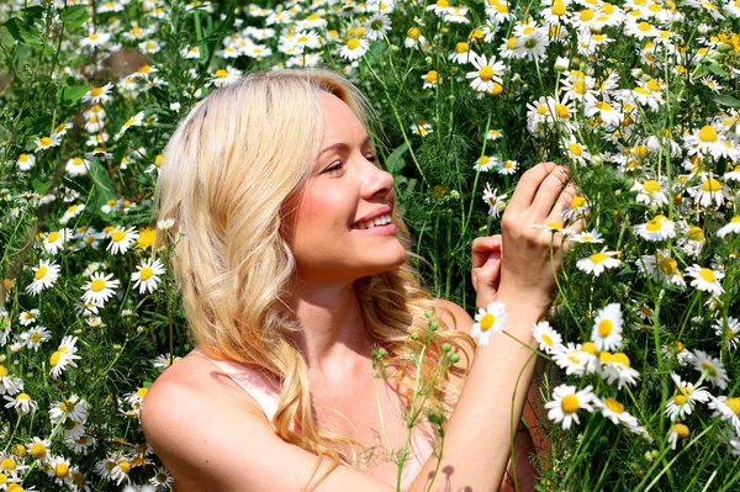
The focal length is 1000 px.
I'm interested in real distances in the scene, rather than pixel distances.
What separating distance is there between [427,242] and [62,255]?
37.2 inches

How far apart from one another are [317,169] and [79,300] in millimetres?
742

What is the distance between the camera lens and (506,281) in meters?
1.83

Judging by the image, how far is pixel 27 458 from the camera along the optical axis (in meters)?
2.23

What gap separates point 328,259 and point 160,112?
1044 millimetres

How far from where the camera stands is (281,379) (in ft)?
7.03

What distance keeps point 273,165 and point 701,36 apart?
957 millimetres

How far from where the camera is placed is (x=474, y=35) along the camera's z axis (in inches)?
95.0

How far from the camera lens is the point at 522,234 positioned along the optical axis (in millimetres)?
1751

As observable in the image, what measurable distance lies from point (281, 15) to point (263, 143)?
4.38ft

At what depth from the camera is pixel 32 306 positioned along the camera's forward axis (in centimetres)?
255

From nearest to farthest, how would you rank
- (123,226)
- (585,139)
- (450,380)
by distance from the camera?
(585,139), (450,380), (123,226)

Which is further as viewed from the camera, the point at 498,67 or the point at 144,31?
the point at 144,31

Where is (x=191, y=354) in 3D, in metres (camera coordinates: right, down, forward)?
(-0.38, 0.23, 2.16)

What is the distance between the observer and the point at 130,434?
7.94 feet

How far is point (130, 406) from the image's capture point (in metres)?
2.38

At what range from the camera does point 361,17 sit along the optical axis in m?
3.10

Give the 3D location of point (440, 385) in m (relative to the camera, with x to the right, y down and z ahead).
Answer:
(0.16, 0.31, 2.21)

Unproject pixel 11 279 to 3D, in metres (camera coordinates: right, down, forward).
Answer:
(-0.51, 0.05, 1.44)

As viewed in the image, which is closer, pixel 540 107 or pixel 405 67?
pixel 540 107

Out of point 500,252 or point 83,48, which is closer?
point 500,252

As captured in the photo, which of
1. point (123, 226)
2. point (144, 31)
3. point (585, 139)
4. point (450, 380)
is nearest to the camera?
point (585, 139)

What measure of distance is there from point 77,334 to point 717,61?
151cm
